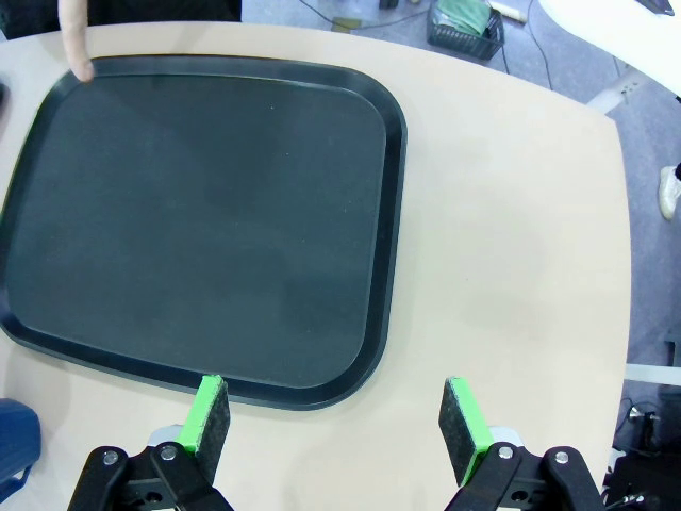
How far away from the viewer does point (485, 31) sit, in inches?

49.2 inches

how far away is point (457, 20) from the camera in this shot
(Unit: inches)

48.2 inches

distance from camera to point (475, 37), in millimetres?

1225 millimetres

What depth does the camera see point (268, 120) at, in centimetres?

28.8 centimetres

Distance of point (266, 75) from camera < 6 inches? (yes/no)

no

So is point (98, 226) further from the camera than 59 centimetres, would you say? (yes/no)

no

